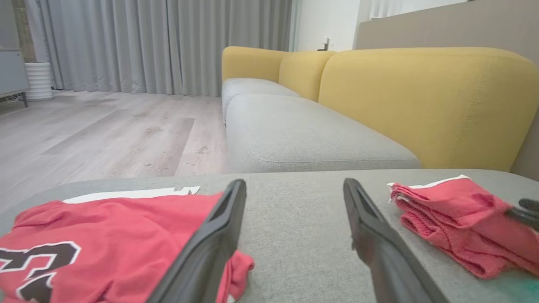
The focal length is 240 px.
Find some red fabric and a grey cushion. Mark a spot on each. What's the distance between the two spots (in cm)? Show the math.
Red fabric: pixel (453, 215), depth ≈ 26.3 cm
Grey cushion: pixel (291, 136), depth ≈ 72.3 cm
Gap across the image ≈ 23.5 cm
Depth gap = 72.3 - 26.3 = 46.0 cm
Total distance = √(gap across the image² + depth gap²) = √(23.5² + 46.0²) = 51.7 cm
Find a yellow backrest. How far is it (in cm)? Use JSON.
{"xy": [446, 98], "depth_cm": 72.8}
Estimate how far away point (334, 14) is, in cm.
205.2
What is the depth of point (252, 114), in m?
0.964
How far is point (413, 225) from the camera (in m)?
0.303
